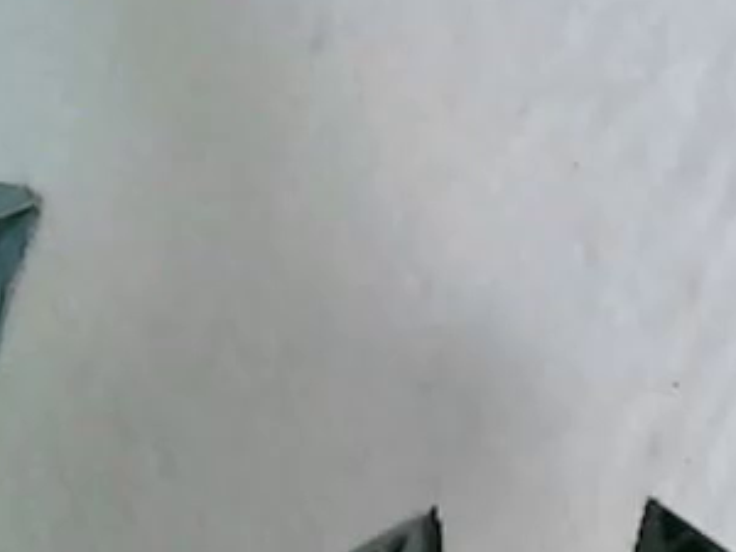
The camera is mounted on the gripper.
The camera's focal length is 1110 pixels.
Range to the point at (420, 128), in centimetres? Approx. 20.0 centimetres.
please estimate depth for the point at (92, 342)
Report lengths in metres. Approx. 0.211 metres.
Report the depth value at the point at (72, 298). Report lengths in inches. Approx. 8.4 inches.
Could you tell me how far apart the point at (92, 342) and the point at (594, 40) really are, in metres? Approx. 0.106 metres.
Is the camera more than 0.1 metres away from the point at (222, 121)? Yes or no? Yes.
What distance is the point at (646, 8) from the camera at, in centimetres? Approx. 19.2 centimetres.
